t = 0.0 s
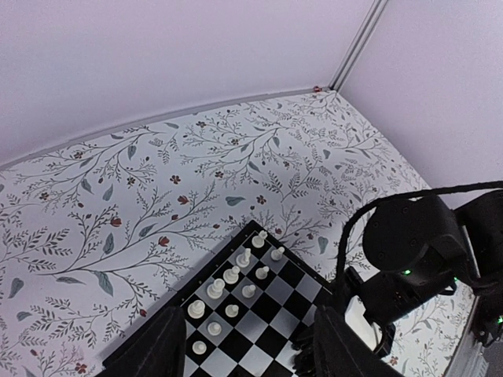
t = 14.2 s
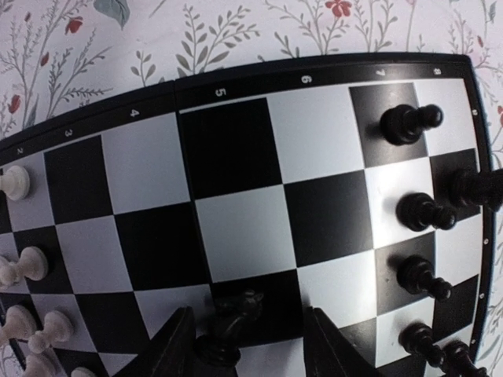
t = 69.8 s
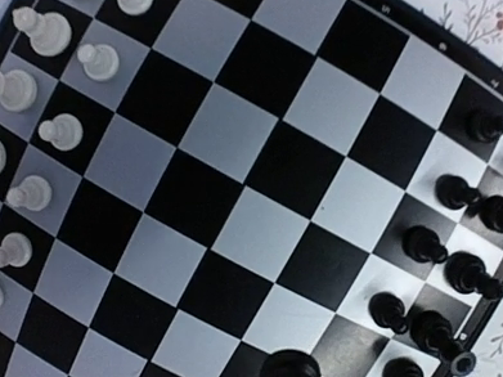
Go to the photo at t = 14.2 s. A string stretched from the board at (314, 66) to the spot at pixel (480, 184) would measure eight centimetres.
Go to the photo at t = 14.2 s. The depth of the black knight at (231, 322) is eight centimetres.
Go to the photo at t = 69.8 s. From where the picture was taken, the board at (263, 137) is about eighteen centimetres away.
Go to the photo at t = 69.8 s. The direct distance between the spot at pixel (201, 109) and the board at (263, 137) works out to three centimetres.
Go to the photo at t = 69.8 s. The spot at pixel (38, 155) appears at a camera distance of eighteen centimetres.
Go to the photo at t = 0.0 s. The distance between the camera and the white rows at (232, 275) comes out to thirty-two centimetres.
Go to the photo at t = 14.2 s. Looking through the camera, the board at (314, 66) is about nine centimetres away.
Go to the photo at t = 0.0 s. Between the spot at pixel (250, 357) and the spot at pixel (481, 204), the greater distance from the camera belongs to the spot at pixel (250, 357).
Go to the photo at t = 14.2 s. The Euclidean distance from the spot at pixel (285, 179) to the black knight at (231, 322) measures five centimetres.
